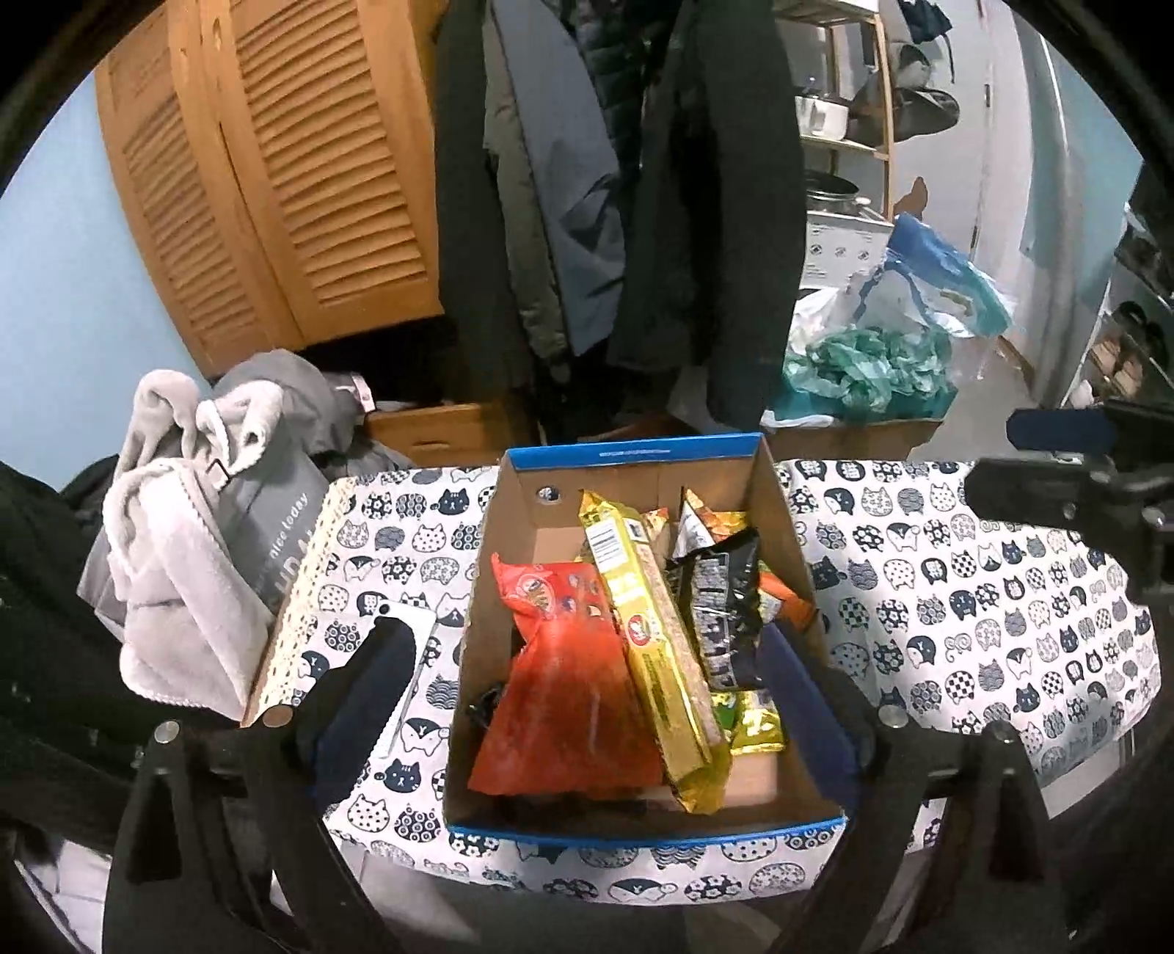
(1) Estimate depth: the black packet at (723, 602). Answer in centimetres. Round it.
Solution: 26 centimetres
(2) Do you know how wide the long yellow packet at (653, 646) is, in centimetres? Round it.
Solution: 4 centimetres
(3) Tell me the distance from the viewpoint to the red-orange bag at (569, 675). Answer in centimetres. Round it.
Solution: 22 centimetres
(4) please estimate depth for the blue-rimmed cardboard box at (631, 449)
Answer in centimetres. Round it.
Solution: 38 centimetres
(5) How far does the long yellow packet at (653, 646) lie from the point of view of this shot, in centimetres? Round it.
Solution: 25 centimetres
